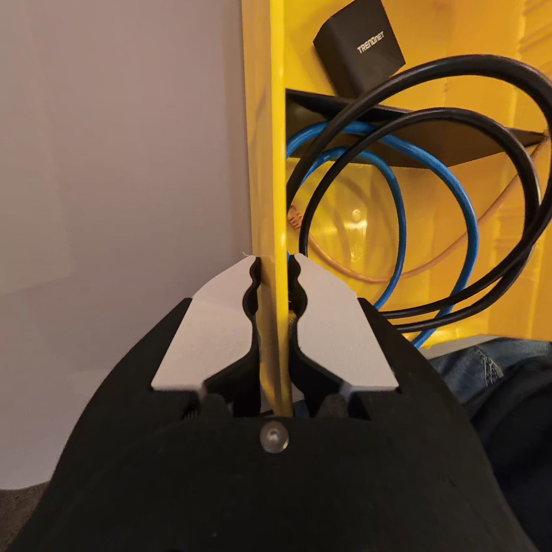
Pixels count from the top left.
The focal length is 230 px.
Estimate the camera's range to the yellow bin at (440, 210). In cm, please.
Approx. 22.1cm.
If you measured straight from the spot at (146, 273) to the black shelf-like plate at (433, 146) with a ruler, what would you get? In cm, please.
Approx. 21.9cm.
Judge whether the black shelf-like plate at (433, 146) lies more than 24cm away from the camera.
No.
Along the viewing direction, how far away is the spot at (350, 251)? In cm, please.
Approx. 20.3cm.
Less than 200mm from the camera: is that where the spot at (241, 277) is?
Yes.
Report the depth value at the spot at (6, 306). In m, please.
Approx. 0.139m.
